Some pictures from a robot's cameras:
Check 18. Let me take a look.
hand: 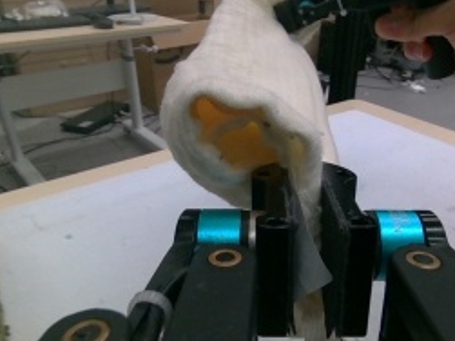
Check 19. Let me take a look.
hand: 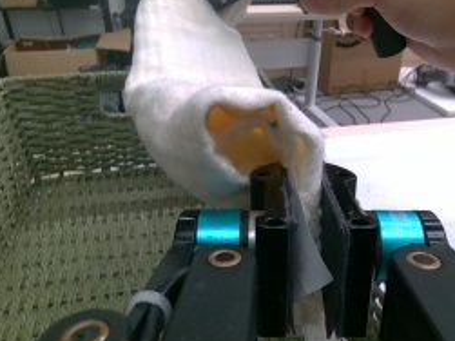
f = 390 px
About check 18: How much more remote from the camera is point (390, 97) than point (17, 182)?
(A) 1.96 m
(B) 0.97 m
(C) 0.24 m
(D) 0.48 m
B

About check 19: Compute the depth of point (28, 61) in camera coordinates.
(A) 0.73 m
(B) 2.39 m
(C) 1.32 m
B

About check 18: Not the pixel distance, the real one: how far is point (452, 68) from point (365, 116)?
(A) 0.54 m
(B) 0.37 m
B

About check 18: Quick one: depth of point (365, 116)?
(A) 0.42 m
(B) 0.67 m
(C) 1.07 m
B

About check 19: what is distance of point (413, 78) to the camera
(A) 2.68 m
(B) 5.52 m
A

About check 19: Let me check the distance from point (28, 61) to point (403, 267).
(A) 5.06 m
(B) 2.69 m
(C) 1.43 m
B

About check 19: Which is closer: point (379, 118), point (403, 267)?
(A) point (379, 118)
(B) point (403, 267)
B

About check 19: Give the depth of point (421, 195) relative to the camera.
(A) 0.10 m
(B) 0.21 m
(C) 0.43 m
C

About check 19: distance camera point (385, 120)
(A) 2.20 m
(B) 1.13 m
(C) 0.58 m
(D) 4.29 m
A

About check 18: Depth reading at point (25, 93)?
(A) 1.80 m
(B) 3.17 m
A

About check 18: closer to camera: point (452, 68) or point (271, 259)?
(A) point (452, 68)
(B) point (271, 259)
B

